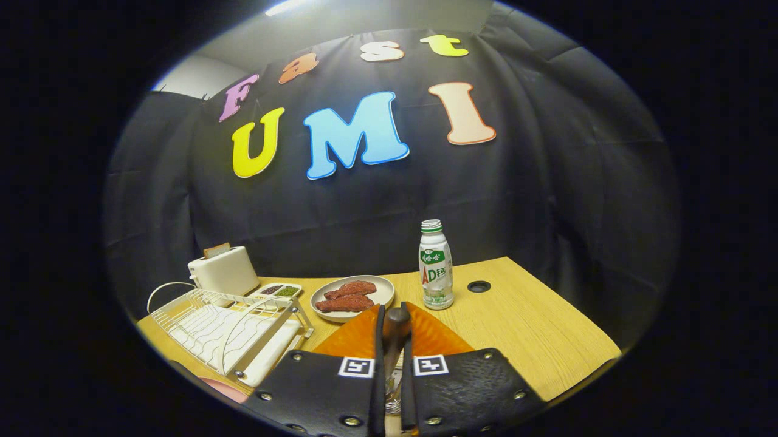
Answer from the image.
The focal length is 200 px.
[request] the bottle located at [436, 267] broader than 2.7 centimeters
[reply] Yes.
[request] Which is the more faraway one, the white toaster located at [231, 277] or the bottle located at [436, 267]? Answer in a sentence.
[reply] Checking the white toaster located at [231, 277] against the bottle located at [436, 267], the farther from the camera turns out to be the white toaster.
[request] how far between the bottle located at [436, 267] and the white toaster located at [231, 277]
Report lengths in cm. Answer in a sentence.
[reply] Taking depth into account, the bottle located at [436, 267] and the white toaster located at [231, 277] are 57.2 centimeters apart.
